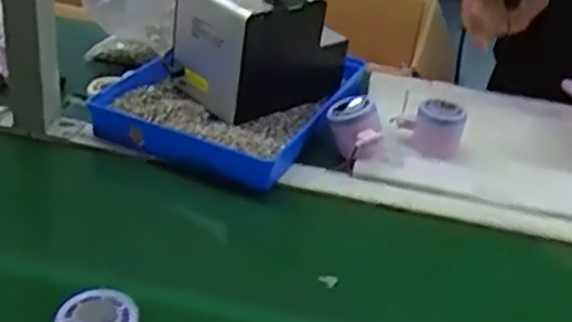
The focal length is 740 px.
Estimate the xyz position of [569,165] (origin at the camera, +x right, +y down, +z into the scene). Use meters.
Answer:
(0.324, 0.006, 0.845)

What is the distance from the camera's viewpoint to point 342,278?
2.242 ft

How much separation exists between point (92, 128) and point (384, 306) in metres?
0.377

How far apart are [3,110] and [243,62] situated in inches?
10.79

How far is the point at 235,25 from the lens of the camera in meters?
0.810

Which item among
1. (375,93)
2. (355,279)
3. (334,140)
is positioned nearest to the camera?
(355,279)

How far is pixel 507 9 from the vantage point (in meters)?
0.909

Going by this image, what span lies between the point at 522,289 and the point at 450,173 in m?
0.145

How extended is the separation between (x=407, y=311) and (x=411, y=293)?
18 mm

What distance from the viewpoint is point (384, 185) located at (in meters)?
0.807

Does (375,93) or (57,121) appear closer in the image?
(57,121)

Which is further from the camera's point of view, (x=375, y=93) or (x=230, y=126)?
(x=375, y=93)

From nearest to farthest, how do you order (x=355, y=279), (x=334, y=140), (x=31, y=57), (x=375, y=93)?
(x=355, y=279) → (x=31, y=57) → (x=334, y=140) → (x=375, y=93)

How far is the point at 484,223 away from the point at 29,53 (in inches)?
20.04

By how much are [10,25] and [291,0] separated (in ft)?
1.001

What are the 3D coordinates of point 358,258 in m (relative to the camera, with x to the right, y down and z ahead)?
(0.068, 0.091, 0.700)

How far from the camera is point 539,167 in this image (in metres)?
0.841

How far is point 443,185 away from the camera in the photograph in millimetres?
808

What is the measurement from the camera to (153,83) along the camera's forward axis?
2.944ft

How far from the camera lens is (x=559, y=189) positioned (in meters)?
0.809

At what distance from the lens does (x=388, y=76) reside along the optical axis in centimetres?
100.8

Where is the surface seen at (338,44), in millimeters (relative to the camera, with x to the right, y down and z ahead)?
(65, -143, 910)

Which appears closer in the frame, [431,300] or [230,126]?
[431,300]
